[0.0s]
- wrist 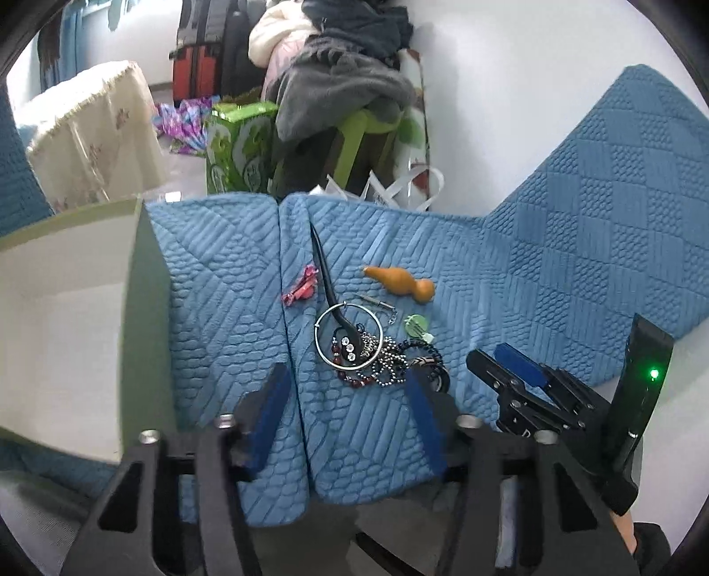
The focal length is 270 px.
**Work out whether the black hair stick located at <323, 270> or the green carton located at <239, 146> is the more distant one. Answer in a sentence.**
It's the green carton.

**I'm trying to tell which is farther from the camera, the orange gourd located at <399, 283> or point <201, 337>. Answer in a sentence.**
The orange gourd located at <399, 283>, it's more distant.

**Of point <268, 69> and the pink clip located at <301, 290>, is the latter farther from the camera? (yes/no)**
No

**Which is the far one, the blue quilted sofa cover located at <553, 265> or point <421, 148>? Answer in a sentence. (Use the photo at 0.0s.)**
My answer is point <421, 148>.

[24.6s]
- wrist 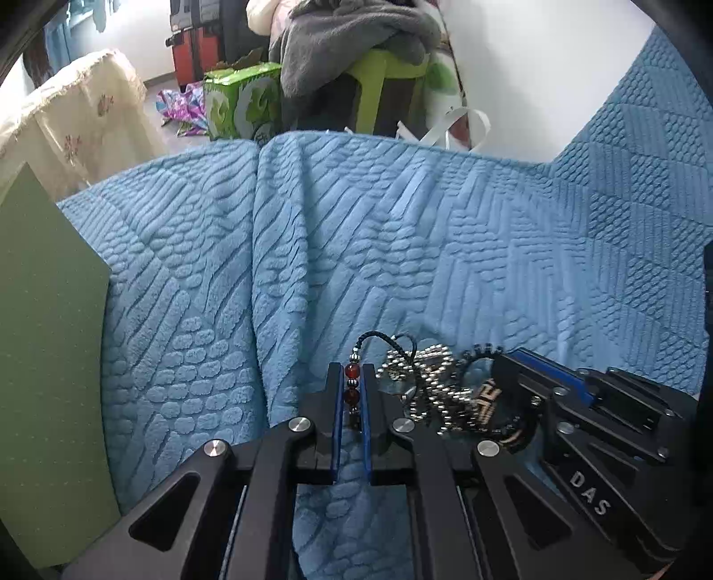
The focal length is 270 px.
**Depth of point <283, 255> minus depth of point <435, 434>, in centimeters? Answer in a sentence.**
It's 8.1 centimeters farther away.

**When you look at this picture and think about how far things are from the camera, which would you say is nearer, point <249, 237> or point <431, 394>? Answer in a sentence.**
Point <431, 394> sits closer.

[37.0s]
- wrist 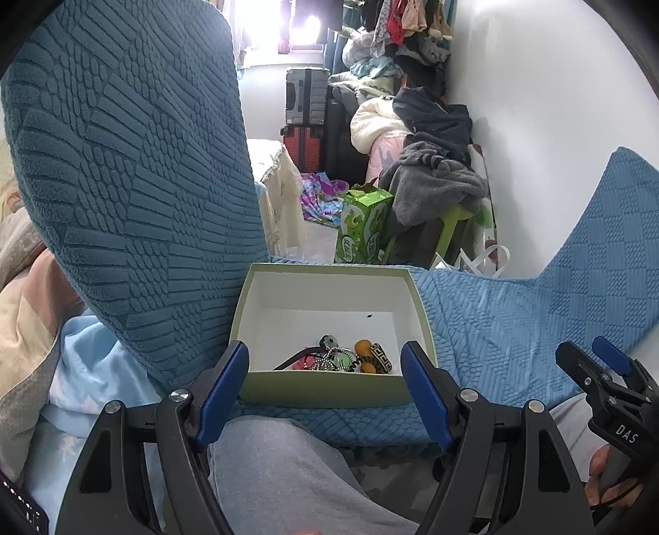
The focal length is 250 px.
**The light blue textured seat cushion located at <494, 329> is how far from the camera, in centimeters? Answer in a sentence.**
I'd estimate 43.1 centimeters.

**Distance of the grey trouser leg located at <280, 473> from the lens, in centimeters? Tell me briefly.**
Maybe 17.1 centimeters.

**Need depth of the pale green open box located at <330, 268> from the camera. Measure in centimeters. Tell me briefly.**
Approximately 37.8 centimeters.

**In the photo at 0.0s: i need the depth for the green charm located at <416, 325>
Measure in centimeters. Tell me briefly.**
Somewhere near 28.6 centimeters.

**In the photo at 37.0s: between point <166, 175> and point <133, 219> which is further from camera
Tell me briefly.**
Point <166, 175>.

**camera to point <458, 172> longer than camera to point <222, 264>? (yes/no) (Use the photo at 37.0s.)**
Yes

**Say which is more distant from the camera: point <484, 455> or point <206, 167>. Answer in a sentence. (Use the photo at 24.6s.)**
It's point <206, 167>.

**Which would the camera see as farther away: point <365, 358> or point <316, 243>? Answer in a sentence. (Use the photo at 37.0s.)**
Point <316, 243> is further.

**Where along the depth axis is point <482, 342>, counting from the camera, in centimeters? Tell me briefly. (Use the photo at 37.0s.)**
Roughly 40.8 centimeters.

